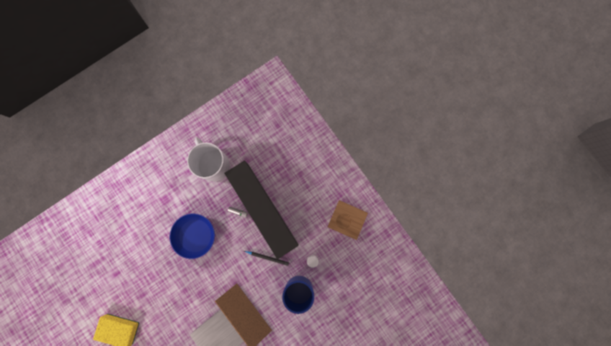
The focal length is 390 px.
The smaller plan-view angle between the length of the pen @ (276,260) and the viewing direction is 73°.
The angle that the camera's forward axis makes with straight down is 8°.
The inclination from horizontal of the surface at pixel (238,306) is 35°.
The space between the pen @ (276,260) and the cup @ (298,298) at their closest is 3cm.
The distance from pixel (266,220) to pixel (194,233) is 21cm.
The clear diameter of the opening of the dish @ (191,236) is 11cm.
